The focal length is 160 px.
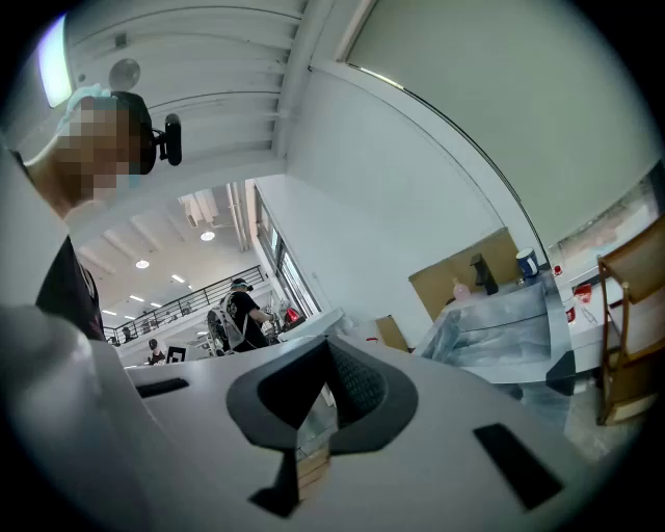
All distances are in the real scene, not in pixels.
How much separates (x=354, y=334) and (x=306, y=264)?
4.395 ft

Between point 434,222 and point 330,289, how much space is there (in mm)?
1458

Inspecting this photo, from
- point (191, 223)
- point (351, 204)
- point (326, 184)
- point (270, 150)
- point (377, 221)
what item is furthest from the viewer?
point (191, 223)

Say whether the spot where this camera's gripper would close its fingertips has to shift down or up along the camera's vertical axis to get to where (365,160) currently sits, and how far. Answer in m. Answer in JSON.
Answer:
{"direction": "up", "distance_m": 0.701}

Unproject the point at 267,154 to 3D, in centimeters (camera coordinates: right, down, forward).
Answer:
(-77.6, -130.1, 161.9)

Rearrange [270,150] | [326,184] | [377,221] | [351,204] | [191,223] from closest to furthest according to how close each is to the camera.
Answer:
1. [377,221]
2. [351,204]
3. [326,184]
4. [270,150]
5. [191,223]

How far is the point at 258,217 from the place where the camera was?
216.60 inches

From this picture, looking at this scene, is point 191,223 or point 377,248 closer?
point 377,248

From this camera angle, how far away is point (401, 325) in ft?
3.749

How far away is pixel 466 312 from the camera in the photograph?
54.5cm

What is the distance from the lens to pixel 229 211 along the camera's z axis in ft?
16.911

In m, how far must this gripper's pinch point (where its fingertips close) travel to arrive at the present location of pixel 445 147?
0.847

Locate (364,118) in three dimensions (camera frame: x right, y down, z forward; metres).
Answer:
(0.202, -0.879, 0.764)

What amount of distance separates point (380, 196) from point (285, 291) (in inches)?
211.69

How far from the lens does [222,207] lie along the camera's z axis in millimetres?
4872

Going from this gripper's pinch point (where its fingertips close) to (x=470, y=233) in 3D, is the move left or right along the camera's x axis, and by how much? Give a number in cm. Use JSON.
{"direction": "right", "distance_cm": 64.4}

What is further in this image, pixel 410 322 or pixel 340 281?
pixel 340 281

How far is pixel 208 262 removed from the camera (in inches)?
211.18

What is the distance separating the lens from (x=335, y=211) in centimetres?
134.1

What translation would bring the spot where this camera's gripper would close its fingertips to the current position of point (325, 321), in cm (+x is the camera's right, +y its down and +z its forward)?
(-4.5, 49.8, 126.9)

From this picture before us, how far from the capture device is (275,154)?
63.76 inches

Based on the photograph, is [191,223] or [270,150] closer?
[270,150]

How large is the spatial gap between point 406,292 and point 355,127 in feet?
3.809

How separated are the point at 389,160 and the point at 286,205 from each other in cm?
174.5

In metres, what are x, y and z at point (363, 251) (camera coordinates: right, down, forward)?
(0.252, -0.074, 1.232)

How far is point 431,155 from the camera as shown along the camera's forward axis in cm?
58.6

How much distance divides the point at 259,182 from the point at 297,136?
6.893 ft
